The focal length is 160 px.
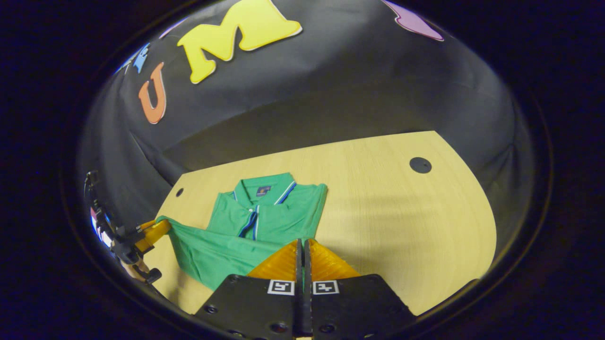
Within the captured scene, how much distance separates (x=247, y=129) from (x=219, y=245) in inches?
13.77

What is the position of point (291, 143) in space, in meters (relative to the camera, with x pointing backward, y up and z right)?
(-0.445, 0.102, -0.036)

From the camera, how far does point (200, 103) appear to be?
0.327m

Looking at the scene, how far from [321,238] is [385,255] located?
111 millimetres

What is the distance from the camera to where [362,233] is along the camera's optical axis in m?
0.214

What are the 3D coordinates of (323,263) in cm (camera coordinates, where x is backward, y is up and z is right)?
(-9.4, -7.6, 1.4)

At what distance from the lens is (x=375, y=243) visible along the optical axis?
0.629ft

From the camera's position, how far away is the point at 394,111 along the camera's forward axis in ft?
1.013

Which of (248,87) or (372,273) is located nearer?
(372,273)

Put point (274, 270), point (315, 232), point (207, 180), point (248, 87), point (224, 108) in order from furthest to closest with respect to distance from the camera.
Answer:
1. point (207, 180)
2. point (224, 108)
3. point (248, 87)
4. point (315, 232)
5. point (274, 270)

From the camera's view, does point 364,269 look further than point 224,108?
No

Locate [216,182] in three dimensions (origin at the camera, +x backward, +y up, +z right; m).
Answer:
(-0.464, -0.034, -0.300)

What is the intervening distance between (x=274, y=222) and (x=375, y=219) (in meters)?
0.185

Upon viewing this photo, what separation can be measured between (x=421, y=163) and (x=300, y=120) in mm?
322

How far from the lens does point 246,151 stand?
48.4cm

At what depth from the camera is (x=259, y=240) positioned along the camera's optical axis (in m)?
0.253

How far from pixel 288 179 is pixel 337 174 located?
11.4 cm

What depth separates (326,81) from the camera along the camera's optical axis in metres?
0.269

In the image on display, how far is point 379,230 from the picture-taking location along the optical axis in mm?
207

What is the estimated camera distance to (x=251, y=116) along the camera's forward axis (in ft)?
1.193

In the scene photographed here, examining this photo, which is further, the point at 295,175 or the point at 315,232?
the point at 295,175

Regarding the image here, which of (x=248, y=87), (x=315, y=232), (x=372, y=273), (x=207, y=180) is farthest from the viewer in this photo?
(x=207, y=180)

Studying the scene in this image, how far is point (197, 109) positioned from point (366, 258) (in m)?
0.575
